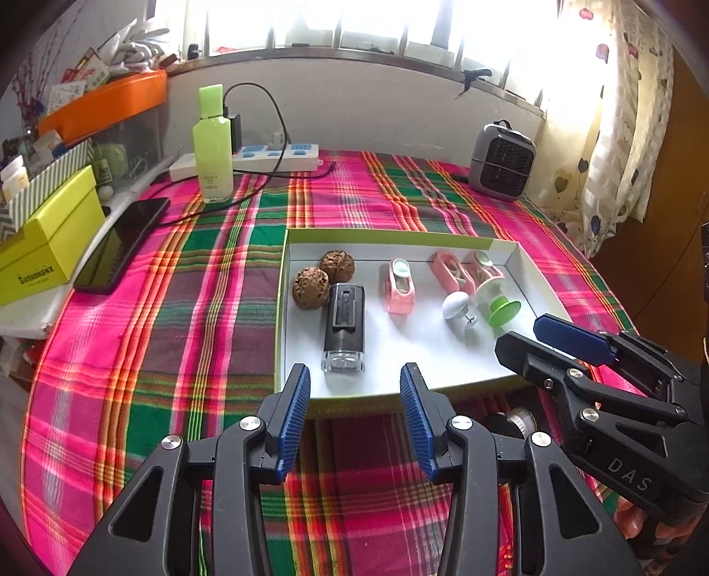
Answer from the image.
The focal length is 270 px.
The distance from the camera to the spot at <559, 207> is 592 millimeters.
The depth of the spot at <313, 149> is 398 millimeters.
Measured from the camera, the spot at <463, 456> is 64 millimeters away.
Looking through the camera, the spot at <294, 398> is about 94 millimeters away.
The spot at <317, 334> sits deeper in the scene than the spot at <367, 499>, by 69 millimeters.
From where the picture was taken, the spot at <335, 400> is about 129 millimeters away.
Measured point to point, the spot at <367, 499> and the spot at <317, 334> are 117 millimeters apart.
